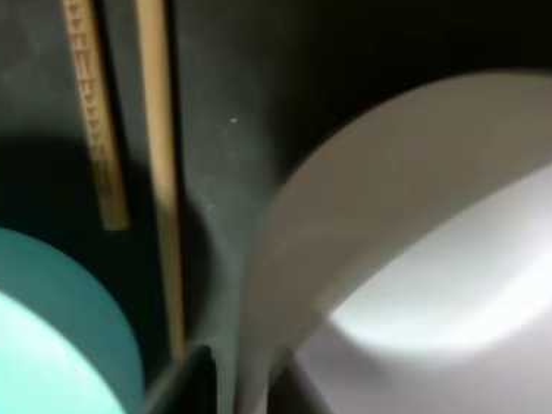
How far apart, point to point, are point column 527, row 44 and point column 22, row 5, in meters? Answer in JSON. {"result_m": 0.137}
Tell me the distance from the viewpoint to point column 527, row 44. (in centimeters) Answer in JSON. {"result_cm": 13.3}
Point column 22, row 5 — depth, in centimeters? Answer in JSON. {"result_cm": 12.4}
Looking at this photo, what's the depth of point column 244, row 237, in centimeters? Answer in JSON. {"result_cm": 14.7}
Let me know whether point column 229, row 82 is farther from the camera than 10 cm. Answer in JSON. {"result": true}
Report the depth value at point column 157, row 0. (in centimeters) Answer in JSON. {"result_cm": 12.4}
